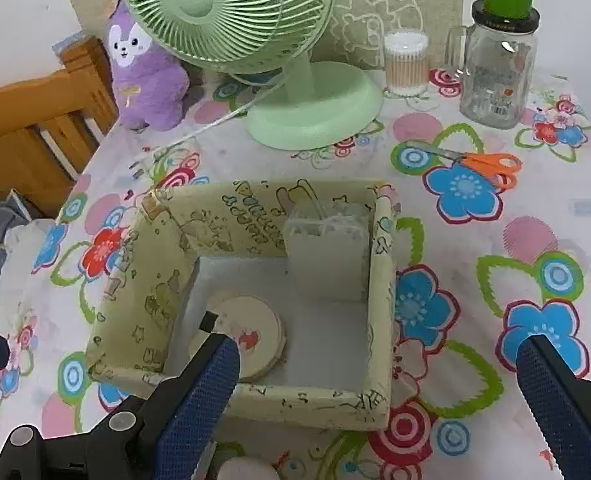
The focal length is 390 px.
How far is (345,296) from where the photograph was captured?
30.6 centimetres

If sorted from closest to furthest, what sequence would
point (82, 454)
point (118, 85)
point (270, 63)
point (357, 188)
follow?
1. point (82, 454)
2. point (357, 188)
3. point (270, 63)
4. point (118, 85)

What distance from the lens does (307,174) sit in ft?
1.378

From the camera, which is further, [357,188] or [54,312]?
[54,312]

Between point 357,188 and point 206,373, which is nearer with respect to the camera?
point 206,373

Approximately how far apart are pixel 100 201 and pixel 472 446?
50.5 cm

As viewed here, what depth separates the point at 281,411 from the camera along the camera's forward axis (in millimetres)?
207

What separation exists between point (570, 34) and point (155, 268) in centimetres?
58.8

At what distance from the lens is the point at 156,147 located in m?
0.526

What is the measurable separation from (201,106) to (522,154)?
17.60 inches

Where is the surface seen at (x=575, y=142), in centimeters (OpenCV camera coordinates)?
(32.1, -11.6, 36.2)

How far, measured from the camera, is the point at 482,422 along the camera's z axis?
0.238 meters

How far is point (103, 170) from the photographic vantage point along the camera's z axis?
0.530 metres

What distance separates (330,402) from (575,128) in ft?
1.413

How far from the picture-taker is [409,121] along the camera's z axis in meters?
0.435

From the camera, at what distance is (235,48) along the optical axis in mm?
315

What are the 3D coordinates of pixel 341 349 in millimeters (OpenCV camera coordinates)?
(34, 84, 292)

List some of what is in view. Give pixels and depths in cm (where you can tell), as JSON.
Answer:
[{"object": "round beige disc", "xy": [246, 336], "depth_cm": 30.7}, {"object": "yellow-green fabric box", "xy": [310, 400], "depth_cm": 18.8}, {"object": "clear plastic case", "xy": [327, 256]}]
